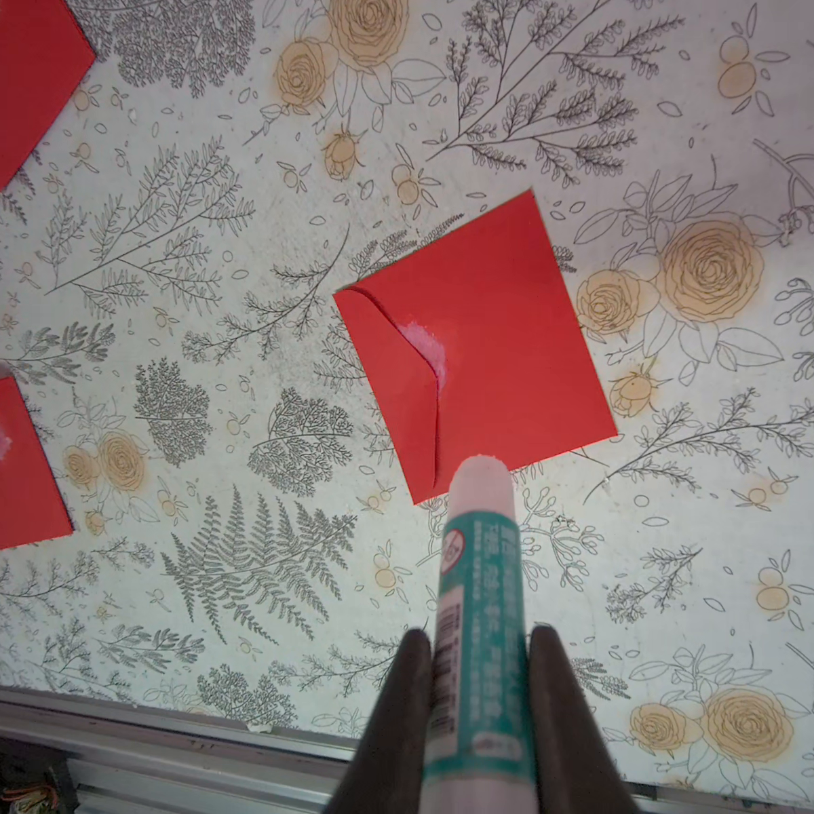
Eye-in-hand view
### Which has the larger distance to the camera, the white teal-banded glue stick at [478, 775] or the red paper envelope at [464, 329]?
the red paper envelope

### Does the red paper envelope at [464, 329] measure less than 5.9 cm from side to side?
no

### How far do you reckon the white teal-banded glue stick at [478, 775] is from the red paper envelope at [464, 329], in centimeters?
16.6 cm

